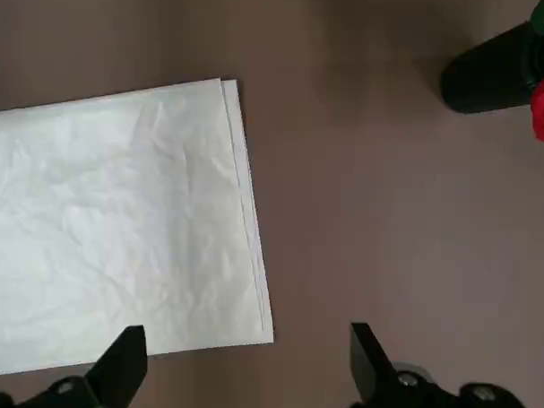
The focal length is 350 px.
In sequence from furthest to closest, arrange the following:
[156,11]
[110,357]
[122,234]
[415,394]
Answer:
[122,234], [156,11], [110,357], [415,394]

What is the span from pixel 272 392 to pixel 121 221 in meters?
0.413

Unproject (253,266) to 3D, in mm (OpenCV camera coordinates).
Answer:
(-33, 109, 605)

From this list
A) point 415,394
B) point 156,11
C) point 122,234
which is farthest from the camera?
point 122,234

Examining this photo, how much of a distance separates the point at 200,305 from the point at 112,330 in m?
0.168

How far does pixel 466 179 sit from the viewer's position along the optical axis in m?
0.584

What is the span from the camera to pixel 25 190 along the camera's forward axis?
585 mm

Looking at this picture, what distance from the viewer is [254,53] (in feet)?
1.831

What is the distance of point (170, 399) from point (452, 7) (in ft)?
2.732

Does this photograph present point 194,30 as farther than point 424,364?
No

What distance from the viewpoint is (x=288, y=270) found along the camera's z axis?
1.996ft

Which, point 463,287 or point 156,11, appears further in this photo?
point 463,287

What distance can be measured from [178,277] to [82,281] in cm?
17.1

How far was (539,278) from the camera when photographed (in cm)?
60.6

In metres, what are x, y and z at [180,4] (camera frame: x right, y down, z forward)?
(-0.146, -0.318, 0.547)

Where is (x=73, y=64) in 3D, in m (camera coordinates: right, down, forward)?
(-0.324, -0.229, 0.561)

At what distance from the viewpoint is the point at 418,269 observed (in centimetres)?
60.6

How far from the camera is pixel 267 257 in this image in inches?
23.86

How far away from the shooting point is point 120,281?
611mm

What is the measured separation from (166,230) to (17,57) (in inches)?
14.52

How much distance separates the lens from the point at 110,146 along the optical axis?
576 millimetres

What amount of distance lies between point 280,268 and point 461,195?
1.089ft
